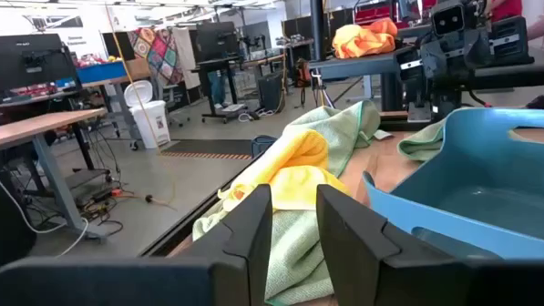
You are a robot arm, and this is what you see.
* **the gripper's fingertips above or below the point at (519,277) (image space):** above
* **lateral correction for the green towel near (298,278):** right
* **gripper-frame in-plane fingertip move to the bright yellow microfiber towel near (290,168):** right: 17 mm / down: 97 mm
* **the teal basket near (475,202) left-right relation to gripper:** right
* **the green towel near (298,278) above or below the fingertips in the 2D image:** below
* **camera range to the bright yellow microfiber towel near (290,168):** 368 mm
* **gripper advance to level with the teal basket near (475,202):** 248 mm
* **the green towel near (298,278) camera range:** 299 mm
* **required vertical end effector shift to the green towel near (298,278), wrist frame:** down: 174 mm
